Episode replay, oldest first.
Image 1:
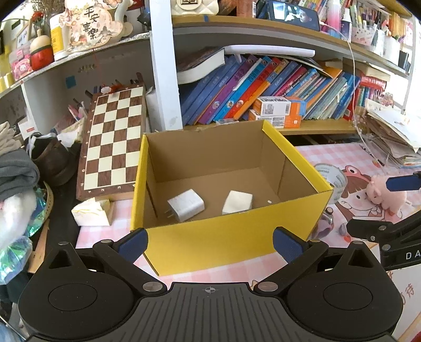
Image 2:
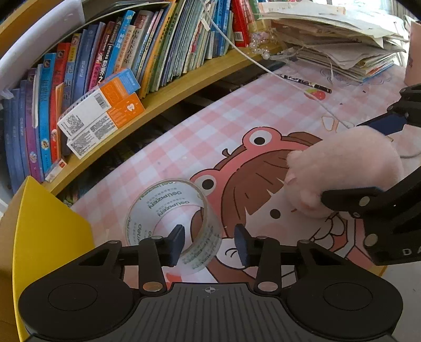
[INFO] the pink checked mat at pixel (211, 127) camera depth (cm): 28.5
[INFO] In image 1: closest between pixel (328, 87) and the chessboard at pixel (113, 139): chessboard at pixel (113, 139)
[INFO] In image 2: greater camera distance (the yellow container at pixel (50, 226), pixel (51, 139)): pixel (51, 139)
